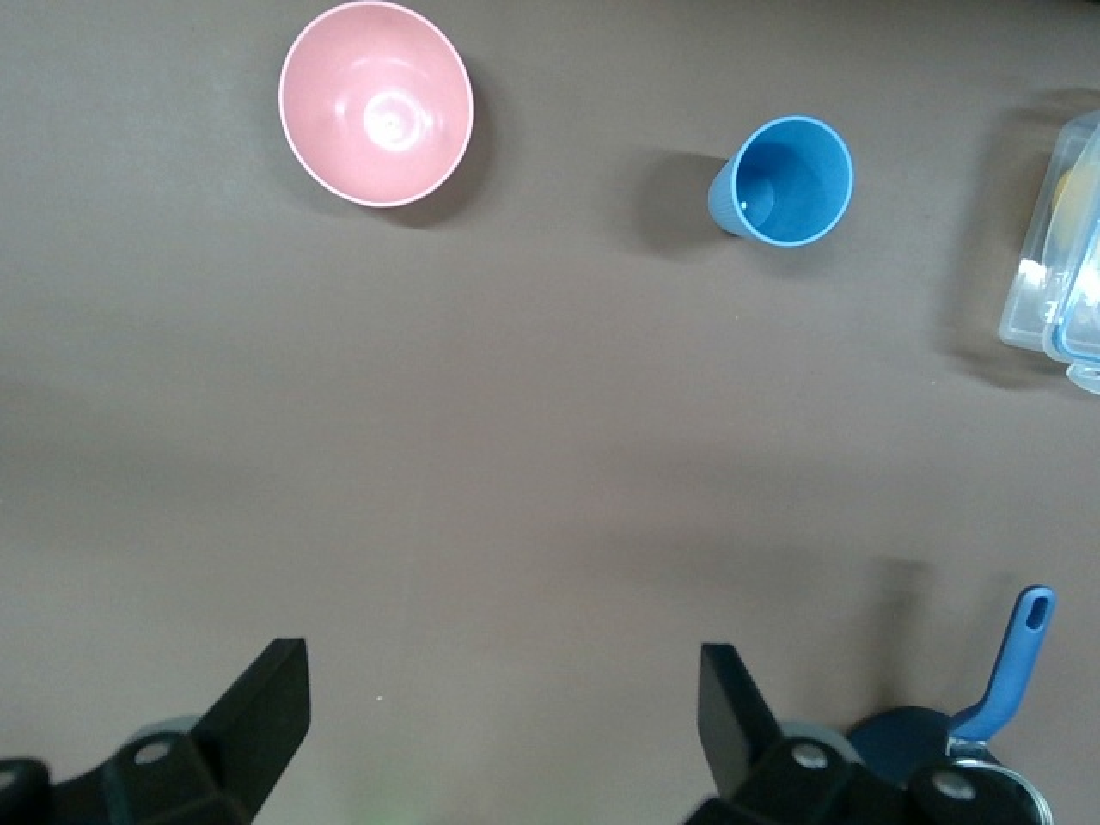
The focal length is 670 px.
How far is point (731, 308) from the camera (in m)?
0.565
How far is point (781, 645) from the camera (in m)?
0.635
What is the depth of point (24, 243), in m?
0.522
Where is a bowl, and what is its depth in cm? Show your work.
Pixel: (375, 93)
Edges: (290, 146), (461, 60)
Size in pixels = √((461 − 290)² + (146 − 60)²) = 191 px
Actual size ≈ 13.7 cm
Distance from the camera = focal length × actual size / size in pixels = 670 × 13.7 / 191 = 48.1 cm
